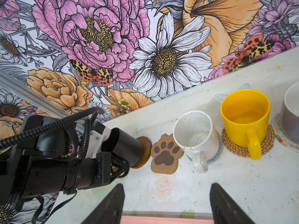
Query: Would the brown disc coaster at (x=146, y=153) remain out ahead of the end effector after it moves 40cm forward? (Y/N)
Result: N.
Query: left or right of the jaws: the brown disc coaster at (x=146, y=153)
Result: Left, judging by the image.
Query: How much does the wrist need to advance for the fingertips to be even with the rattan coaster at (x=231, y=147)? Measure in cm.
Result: 17.9cm from the fingertips.
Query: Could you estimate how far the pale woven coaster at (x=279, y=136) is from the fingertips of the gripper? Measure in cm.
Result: About 30.0cm from the pale woven coaster at (x=279, y=136).
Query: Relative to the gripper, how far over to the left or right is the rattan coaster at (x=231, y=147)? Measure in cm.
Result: Just about 16.0cm right.
